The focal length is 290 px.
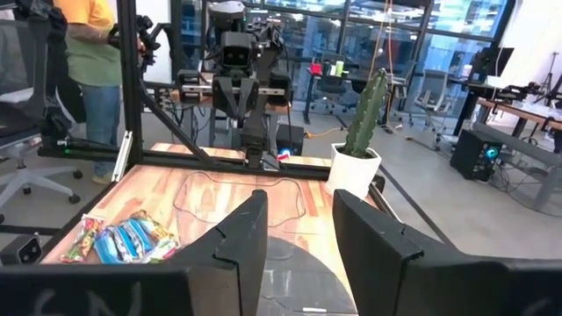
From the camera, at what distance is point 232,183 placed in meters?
0.844

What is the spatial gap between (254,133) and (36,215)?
5.915 ft

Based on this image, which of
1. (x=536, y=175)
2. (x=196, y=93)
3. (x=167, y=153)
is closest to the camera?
(x=196, y=93)

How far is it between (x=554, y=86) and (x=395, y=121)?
204.8 centimetres

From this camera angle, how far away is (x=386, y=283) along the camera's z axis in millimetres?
67

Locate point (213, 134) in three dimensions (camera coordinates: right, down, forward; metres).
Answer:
(-0.702, -0.217, 3.058)

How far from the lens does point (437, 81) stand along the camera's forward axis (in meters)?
4.759

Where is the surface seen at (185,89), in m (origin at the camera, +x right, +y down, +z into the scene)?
(-0.156, -0.108, 0.474)

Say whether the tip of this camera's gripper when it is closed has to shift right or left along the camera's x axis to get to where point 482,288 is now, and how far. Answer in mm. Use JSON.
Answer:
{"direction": "right", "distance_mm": 19}

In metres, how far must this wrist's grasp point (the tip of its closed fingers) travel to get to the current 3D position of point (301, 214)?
0.645

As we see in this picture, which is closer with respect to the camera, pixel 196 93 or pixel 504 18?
pixel 196 93

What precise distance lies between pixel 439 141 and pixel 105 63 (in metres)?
4.150

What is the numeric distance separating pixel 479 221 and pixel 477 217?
0.084m

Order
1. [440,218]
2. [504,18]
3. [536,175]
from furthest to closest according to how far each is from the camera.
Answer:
[504,18], [536,175], [440,218]

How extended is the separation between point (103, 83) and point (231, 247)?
220.6cm

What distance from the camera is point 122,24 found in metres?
0.724

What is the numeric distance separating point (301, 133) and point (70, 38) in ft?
5.664

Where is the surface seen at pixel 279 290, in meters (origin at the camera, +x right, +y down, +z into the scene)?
(0.000, 0.242, 0.508)

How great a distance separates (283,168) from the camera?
0.945m

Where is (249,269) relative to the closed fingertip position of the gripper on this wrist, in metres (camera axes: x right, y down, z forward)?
(-0.018, 0.009, -0.041)

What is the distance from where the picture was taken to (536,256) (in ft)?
6.817

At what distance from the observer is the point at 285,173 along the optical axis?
3.008 feet

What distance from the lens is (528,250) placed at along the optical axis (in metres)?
2.135

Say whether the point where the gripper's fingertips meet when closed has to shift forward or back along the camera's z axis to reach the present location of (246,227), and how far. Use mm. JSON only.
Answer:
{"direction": "back", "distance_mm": 36}

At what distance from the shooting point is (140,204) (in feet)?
2.264

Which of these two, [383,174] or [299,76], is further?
[299,76]

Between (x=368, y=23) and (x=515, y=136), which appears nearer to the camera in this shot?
(x=515, y=136)
